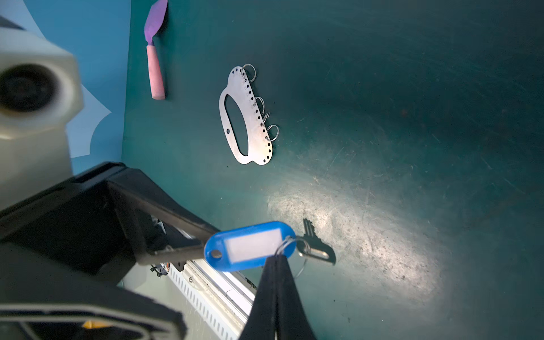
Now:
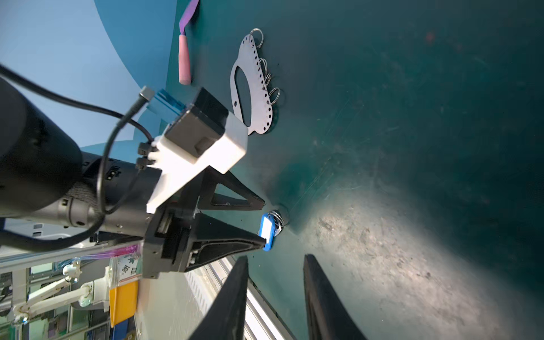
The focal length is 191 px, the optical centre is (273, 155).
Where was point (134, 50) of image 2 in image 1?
[82, 52]
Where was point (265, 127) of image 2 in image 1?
[265, 160]
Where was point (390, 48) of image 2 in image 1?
[375, 114]
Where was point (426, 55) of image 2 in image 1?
[401, 126]
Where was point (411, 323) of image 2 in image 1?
[393, 309]
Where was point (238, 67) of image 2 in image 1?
[228, 95]
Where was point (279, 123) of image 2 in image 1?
[279, 157]
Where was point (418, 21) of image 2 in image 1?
[396, 98]
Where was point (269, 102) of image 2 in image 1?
[269, 138]
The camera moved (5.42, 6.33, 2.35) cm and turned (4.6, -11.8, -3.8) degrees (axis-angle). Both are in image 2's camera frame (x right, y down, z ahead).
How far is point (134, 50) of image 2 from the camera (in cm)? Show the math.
Same point in image 1: (82, 52)
Lens distortion: small, but non-square pixels can throw off triangulation
Estimated depth ≈ 55.8 cm
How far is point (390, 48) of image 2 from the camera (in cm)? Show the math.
Same point in image 1: (375, 114)
Lens distortion: small, but non-square pixels can throw off triangulation
Estimated depth ≈ 15.3 cm
